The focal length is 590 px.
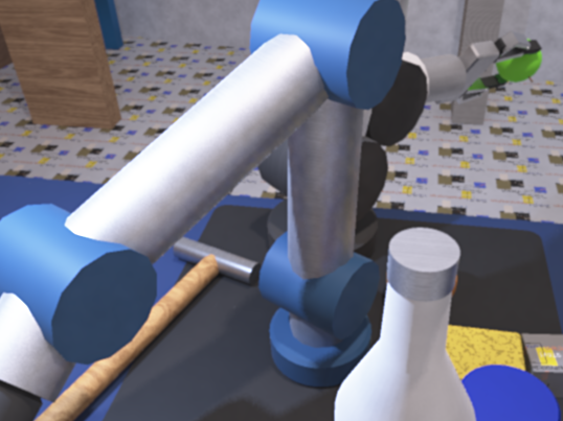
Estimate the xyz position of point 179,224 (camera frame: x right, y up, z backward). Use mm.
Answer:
(-65, -9, -379)

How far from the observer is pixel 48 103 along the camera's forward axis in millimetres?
2412

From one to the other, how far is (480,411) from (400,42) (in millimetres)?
259

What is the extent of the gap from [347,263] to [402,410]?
0.756 ft

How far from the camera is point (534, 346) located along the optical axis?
1.760 ft

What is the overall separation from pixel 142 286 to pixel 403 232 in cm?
18.9

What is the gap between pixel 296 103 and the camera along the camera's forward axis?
39.3 centimetres

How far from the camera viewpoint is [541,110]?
93.76 inches

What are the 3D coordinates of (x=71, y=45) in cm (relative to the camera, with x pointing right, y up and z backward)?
(-78.5, 61.9, -223.2)

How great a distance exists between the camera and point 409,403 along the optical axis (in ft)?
0.913

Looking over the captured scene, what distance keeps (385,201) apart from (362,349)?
1.391m

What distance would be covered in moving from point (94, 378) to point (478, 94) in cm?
66.6

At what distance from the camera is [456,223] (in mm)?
758

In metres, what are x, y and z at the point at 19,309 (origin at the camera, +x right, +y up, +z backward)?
(-0.152, -0.058, -0.343)

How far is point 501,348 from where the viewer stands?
0.539 meters

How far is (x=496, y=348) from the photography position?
0.540 meters

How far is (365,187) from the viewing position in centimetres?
65.5

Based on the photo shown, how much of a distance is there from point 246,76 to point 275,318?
0.280 meters
